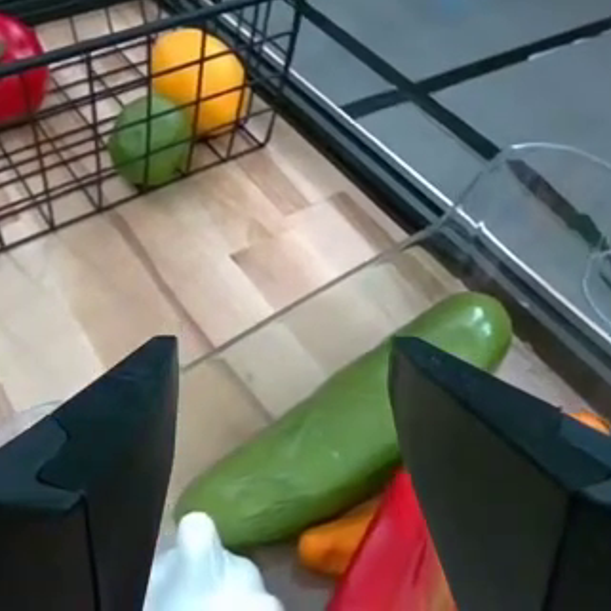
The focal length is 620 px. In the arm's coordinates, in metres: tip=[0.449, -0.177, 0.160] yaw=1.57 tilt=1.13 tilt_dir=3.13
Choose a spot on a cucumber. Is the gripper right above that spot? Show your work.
Cucumber: at (322, 457)
Going straight down, the gripper lands at: (268, 582)
Error right in the picture ≈ 0.021 m
Error up in the picture ≈ 0.042 m
Picture right, in the arm's axes = (cos(yaw), sin(yaw)) = (cos(1.57), sin(1.57)) = (0.001, 1.000)
Picture up, in the arm's axes = (-sin(yaw), cos(yaw)) = (-1.000, 0.001)
Move = error right · picture right + error up · picture up = 0.021 · (0.001, 1.000) + 0.042 · (-1.000, 0.001) = (-0.042, 0.021) m
New position = tip + move = (0.449, -0.177) + (-0.042, 0.021) = (0.407, -0.156) m
Distance to move = √((-0.042)² + 0.021²) = 0.047 m
Lined up (within 0.02 m)? 0.047 ≥ 0.02, so no
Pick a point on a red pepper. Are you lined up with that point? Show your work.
Red pepper: at (393, 581)
Going straight down, the gripper lands at: (268, 582)
Error right in the picture ≈ 0.038 m
Error up in the picture ≈ -0.002 m
Picture right, in the arm's axes = (cos(yaw), sin(yaw)) = (cos(1.57), sin(1.57)) = (0.001, 1.000)
Picture up, in the arm's axes = (-sin(yaw), cos(yaw)) = (-1.000, 0.001)
Move = error right · picture right + error up · picture up = 0.038 · (0.001, 1.000) + (-0.002) · (-1.000, 0.001) = (0.002, 0.038) m
New position = tip + move = (0.449, -0.177) + (0.002, 0.038) = (0.451, -0.139) m
Distance to move = √(0.002² + 0.038²) = 0.038 m
Lined up (within 0.02 m)? 0.038 ≥ 0.02, so no
